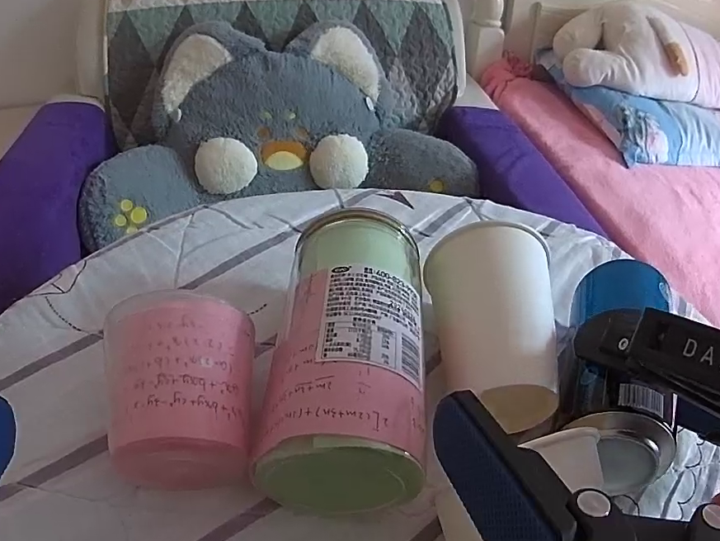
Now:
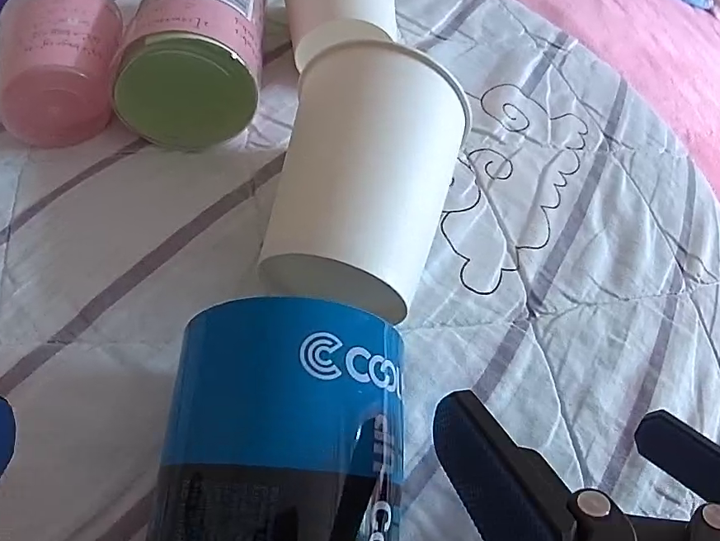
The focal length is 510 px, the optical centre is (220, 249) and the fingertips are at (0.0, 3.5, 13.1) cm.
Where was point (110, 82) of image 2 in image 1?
[251, 451]
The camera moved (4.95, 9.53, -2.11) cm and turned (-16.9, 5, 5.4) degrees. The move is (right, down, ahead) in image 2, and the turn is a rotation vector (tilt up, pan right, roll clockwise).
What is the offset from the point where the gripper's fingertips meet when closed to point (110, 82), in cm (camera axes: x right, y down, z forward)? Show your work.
Same point in image 1: (251, 451)
Lens distortion: too large to triangulate
Depth ≈ 21.3 cm
Right of the camera ≈ -4.9 cm
Down from the camera ≈ -7.4 cm
From the fingertips = (right, down, depth) − fingertips = (-4.9, -7.4, 21.3) − (0.0, 3.5, 13.1) = (-4.9, -10.9, 8.2) cm
Would closing now pinch that exact spot? no
